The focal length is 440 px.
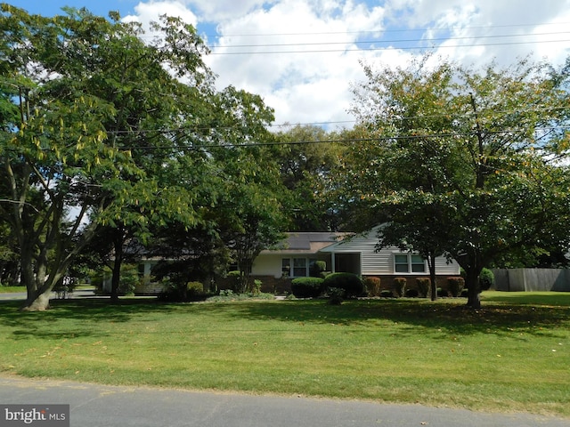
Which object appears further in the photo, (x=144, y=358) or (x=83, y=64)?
(x=83, y=64)

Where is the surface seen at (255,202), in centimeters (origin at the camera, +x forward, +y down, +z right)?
(1656, -42, -112)

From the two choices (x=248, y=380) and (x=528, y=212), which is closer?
(x=248, y=380)

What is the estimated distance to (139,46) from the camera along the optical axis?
15078 mm

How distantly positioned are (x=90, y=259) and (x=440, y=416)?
21.9 meters

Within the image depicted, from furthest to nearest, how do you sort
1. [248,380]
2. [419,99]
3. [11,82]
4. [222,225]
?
1. [222,225]
2. [419,99]
3. [11,82]
4. [248,380]

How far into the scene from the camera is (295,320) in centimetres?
1352

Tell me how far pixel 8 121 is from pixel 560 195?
1563 centimetres

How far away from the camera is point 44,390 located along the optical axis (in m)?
6.21

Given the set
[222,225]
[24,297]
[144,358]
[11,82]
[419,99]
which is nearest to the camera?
[144,358]

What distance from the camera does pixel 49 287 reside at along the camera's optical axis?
1720 centimetres

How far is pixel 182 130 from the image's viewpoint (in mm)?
15297

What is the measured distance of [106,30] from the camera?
49.8ft

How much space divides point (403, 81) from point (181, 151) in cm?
887

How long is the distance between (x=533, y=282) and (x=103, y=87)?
2994cm

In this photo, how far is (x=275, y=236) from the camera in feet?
76.2

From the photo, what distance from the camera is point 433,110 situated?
1404cm

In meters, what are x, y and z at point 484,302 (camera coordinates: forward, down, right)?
(19.69, 4.01, 8.96)

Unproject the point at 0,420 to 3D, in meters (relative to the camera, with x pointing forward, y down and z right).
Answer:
(5.05, 2.38, -3.27)

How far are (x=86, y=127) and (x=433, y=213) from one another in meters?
10.8

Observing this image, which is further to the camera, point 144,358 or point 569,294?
point 569,294

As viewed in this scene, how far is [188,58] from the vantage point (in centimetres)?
1661

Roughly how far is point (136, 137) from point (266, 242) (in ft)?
33.1
